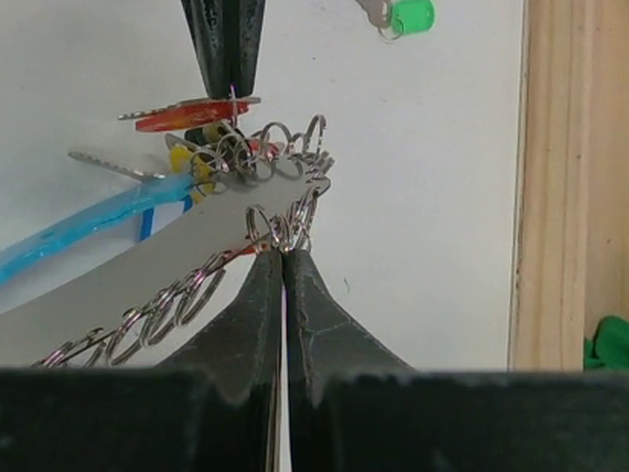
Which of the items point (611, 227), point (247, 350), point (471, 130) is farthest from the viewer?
point (611, 227)

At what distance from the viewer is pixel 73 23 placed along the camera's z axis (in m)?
0.253

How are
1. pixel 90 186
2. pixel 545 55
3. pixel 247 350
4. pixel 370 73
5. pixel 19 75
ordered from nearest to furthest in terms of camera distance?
1. pixel 247 350
2. pixel 19 75
3. pixel 90 186
4. pixel 370 73
5. pixel 545 55

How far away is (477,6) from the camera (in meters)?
0.451

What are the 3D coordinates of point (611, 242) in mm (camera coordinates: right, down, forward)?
(294, 6, 598)

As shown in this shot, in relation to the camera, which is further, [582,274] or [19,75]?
[582,274]

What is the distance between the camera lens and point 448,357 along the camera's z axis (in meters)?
0.435

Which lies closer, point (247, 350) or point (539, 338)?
point (247, 350)

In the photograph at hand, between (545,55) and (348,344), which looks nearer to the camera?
(348,344)

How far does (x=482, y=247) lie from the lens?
0.460m

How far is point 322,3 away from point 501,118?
0.198 metres

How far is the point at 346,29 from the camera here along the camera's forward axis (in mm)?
362

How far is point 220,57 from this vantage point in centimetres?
14.9

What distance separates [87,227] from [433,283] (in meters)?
0.252

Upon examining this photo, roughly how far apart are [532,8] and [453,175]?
177 millimetres

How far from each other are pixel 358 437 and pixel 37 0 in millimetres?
266

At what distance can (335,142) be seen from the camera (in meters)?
0.357

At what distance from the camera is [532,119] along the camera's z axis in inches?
19.03

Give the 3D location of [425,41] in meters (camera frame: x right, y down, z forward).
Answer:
(0.078, -0.137, 0.412)

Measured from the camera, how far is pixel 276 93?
32.8 cm

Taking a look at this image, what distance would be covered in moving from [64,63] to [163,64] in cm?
4.8

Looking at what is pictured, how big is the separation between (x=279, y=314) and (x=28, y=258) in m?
0.172

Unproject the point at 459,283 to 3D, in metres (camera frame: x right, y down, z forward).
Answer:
(0.105, 0.034, 0.442)
